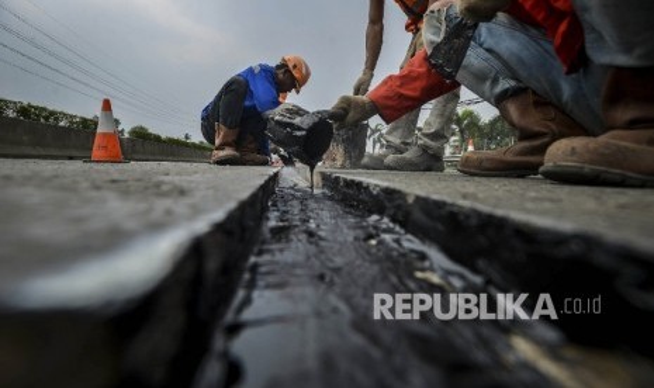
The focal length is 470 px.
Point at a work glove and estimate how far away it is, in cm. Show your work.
Pixel: (352, 110)
Edges: (329, 117), (374, 106)
Apparent span = √((374 − 329)² + (117 − 106)²) = 46 px
True span ≈ 17.6 cm
Distance from the camera = focal length × true span ÷ apparent span = 470 × 17.6 ÷ 46 = 179.8 cm
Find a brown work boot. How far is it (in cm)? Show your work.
Pixel: (529, 138)
Edges: (470, 175), (560, 110)
Apparent span = √((560 − 470)² + (175 − 110)²) = 111 px
True span ≈ 29.3 cm
Distance from the camera = focal length × true span ÷ apparent span = 470 × 29.3 ÷ 111 = 124.1 cm
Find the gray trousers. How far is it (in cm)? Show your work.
Pixel: (432, 123)
Edges: (421, 30), (421, 146)
Apparent span = 146 − 30 = 116 px
True span ≈ 50.9 cm
Distance from the camera = focal length × true span ÷ apparent span = 470 × 50.9 ÷ 116 = 206.2 cm
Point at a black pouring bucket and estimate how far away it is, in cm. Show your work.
Pixel: (300, 132)
Edges: (266, 114), (328, 148)
Apparent span = √((328 − 266)² + (148 − 114)²) = 71 px
True span ≈ 24.8 cm
Distance from the camera = focal length × true span ÷ apparent span = 470 × 24.8 ÷ 71 = 164.2 cm
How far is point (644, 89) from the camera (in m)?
0.944
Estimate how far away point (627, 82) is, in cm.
95.9
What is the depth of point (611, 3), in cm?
91.2
